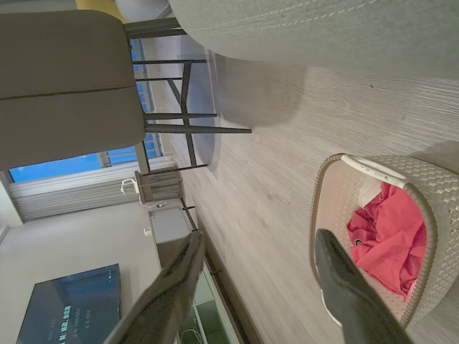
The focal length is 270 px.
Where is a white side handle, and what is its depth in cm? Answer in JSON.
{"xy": [371, 168], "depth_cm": 36.7}
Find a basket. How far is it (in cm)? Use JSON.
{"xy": [444, 195], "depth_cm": 34.3}
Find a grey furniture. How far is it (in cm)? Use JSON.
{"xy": [28, 103], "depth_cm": 74.2}
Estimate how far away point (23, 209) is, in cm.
335.0
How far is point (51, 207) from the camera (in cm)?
343.1
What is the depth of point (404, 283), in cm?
45.3
